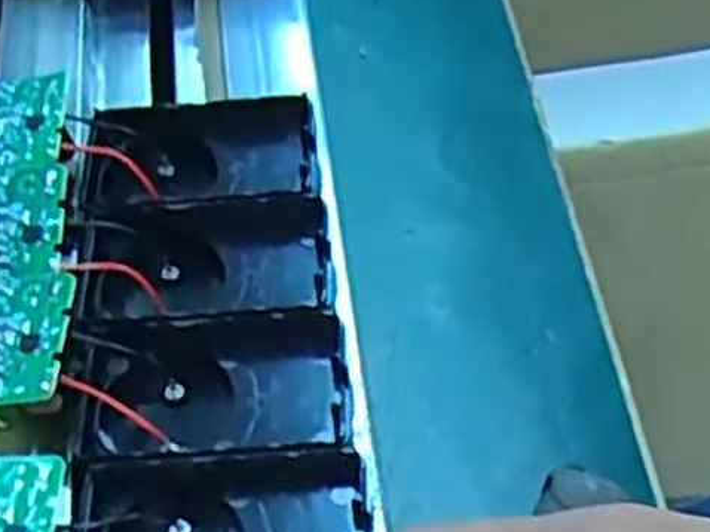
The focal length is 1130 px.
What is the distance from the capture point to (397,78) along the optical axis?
470mm

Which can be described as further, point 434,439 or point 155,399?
point 434,439

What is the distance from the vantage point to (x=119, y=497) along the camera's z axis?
29.2cm

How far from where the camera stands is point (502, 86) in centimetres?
45.8

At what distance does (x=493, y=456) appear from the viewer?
36.5 cm

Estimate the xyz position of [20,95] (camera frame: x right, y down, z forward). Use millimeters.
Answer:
(-102, -52, 348)

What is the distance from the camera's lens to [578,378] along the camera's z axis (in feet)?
1.241

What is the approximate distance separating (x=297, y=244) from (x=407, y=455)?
80mm

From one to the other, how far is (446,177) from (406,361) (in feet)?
0.278

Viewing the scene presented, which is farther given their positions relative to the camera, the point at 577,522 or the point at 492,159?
the point at 492,159

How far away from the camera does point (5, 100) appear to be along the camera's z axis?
0.348 metres

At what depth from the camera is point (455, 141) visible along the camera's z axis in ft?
1.464

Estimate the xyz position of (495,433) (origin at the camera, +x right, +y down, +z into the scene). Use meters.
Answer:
(0.046, 0.055, 0.371)

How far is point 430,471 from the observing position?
362 mm

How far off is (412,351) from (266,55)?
0.410 feet

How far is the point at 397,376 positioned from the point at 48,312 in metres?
0.133

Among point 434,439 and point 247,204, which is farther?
point 434,439

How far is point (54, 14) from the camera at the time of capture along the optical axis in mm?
419

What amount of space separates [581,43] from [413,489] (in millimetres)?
989

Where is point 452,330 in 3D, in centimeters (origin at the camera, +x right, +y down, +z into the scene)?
(3.4, 2.3, 39.5)

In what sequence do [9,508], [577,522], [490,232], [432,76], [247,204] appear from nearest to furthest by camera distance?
[577,522]
[9,508]
[247,204]
[490,232]
[432,76]

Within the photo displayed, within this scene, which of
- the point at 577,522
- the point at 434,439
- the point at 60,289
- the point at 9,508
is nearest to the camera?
the point at 577,522

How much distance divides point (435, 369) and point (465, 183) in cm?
8.4
